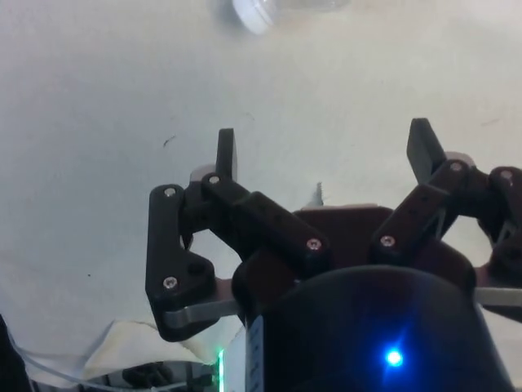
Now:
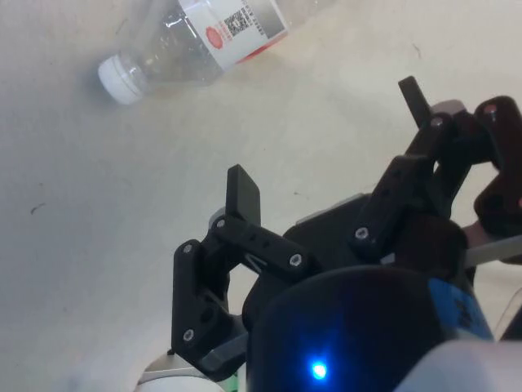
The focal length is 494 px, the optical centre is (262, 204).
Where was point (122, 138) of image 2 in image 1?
[247, 72]
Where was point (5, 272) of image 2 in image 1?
[140, 200]
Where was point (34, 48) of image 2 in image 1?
out of view
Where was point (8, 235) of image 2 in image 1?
[144, 165]
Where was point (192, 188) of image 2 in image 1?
[308, 122]
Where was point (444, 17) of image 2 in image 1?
out of view
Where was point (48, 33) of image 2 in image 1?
out of view
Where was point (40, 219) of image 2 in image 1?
[171, 151]
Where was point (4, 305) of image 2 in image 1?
[138, 231]
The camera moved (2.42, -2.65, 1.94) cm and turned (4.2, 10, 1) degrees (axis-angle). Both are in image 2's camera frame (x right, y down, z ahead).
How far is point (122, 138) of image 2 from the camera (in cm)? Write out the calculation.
Same point in image 1: (247, 72)
Lens distortion: small
With the camera's turn undone = (247, 72) rotated by (-4.2, -10, -1) degrees = (158, 109)
Parallax in x = 158 - 122 = 36 px
Pixels from centre = 158 - 262 = -104 px
Depth = (focal length * move right - pixels from centre * move ahead) / parallax = (494 * 2.42 - (-104) * 1.94) / 36 = (1195.48 - (-201.76)) / 36 = 1397.24 / 36 = 38.8 cm
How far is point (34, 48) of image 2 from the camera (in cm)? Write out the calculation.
Same point in image 1: out of view, so can't triangulate
Depth by eye ≈ 34.2 cm
